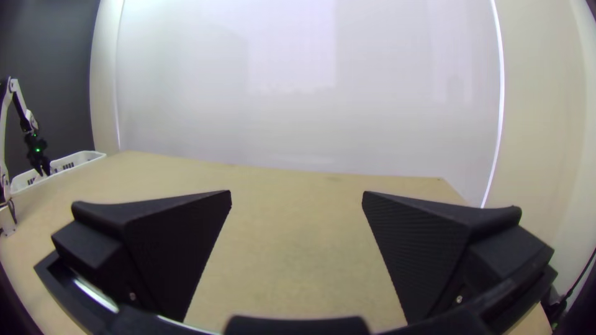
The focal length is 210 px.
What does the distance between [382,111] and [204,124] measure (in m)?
0.639

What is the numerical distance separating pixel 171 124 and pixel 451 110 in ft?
3.544

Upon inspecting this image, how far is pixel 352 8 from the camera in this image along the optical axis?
0.559m

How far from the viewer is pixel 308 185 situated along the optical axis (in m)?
0.489

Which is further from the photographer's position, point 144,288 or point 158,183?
point 158,183

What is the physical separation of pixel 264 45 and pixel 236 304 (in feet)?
2.274

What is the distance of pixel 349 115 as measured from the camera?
2.096ft

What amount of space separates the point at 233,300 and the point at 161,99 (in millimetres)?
909

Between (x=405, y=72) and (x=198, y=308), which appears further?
(x=405, y=72)

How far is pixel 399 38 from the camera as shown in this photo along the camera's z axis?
21.56 inches

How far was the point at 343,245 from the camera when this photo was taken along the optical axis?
277 millimetres

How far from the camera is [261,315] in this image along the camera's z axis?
16.0cm

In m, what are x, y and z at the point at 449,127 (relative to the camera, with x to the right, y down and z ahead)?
(0.490, -0.048, 0.564)

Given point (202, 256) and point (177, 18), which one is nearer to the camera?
point (202, 256)

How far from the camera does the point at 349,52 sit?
0.597 metres

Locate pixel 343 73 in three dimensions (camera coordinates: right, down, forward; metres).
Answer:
(0.137, -0.209, 0.616)

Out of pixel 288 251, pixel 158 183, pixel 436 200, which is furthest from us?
pixel 158 183

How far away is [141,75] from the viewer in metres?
0.816

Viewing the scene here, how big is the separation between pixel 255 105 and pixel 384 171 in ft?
1.574

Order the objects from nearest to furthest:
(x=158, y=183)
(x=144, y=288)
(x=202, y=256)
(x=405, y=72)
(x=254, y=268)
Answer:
(x=144, y=288) < (x=202, y=256) < (x=254, y=268) < (x=158, y=183) < (x=405, y=72)

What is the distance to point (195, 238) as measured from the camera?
70 millimetres

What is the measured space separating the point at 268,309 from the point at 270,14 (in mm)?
758

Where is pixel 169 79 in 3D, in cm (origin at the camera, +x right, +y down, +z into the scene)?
(-55.6, -27.1, 77.4)
